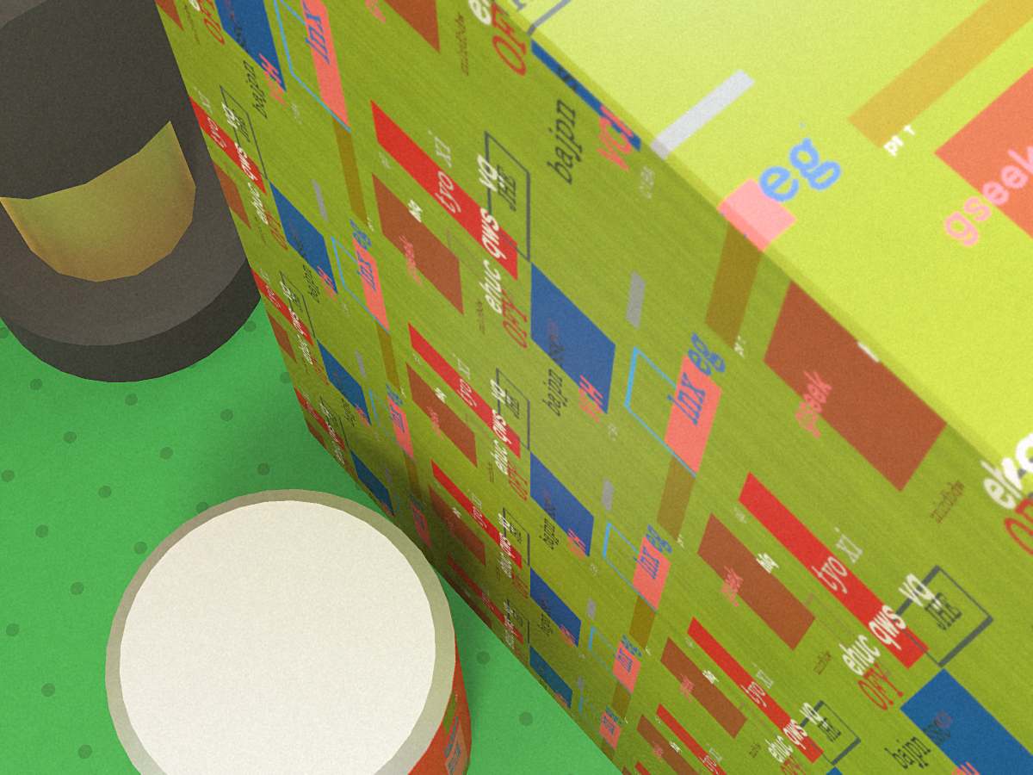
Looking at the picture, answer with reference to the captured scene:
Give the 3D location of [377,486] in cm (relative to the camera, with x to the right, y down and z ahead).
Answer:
(-3.8, 2.7, 43.7)

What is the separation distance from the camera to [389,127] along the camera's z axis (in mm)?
219

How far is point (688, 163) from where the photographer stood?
0.16 meters

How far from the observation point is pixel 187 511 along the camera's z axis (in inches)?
18.14

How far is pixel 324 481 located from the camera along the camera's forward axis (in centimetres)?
46.4

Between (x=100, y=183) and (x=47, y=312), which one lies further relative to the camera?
(x=47, y=312)

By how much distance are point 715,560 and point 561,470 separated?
0.04 metres

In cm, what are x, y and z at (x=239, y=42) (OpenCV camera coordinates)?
(-4.3, -5.4, 25.0)

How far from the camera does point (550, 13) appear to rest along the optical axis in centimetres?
16.3

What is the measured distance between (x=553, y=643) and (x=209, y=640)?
0.289 ft

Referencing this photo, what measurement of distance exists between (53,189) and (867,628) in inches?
9.68

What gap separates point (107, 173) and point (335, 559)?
5.05 inches

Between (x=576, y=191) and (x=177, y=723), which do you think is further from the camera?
(x=177, y=723)

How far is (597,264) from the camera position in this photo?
191 mm

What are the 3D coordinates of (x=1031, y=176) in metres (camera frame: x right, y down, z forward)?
(0.050, -0.020, 0.155)

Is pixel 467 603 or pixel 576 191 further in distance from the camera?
pixel 467 603

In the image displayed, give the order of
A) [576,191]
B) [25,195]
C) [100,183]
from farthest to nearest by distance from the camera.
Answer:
[100,183] → [25,195] → [576,191]

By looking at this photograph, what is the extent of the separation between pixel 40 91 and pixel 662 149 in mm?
226

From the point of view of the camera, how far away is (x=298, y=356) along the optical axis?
398 millimetres

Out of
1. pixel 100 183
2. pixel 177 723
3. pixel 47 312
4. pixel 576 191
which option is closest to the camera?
pixel 576 191

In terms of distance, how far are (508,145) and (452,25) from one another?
0.68 inches

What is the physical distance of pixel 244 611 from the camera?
1.105 feet

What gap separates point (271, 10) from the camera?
22.6 centimetres
